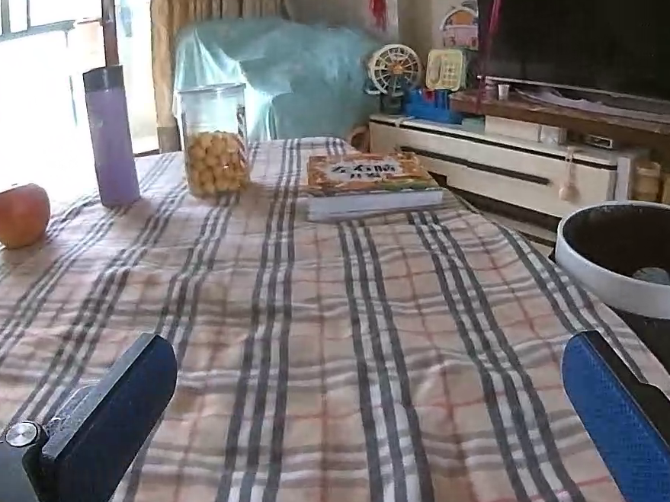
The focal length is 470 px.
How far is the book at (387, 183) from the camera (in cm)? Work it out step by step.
Actual span ≈ 15.6 cm
Edge pixels: (307, 189), (434, 181)
Span in pixels = sqrt((434 - 307)^2 + (189 - 181)^2) = 127 px
Distance = focal length * actual span / span in pixels = 470 * 15.6 / 127 = 57.7 cm
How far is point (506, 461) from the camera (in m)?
0.214
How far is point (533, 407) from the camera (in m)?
0.245
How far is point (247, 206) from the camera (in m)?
0.585
